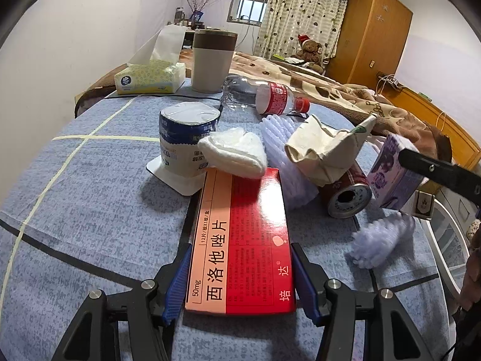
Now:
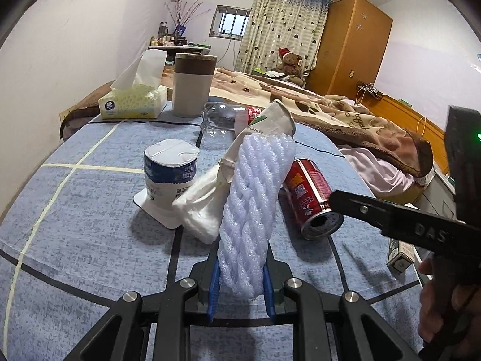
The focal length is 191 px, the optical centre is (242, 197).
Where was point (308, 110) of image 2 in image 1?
[329, 96]
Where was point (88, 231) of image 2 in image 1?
[95, 197]
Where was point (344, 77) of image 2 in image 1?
[365, 67]
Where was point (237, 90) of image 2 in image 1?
[257, 73]
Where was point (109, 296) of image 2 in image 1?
[110, 267]
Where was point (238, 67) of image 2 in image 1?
[257, 52]
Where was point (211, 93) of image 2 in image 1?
[231, 71]
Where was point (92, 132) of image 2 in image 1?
[107, 106]
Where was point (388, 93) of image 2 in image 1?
[409, 85]
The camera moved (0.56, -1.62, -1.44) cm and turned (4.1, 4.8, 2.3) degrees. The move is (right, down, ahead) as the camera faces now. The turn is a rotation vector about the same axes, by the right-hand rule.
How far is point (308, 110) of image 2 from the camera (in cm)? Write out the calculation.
Match in image 1: (329, 96)
Lens distortion: too large to triangulate
Estimated depth ≈ 84.8 cm
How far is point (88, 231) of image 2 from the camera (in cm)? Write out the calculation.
Match in image 1: (95, 197)
Lens distortion: too large to triangulate
Estimated depth ≈ 13.2 cm
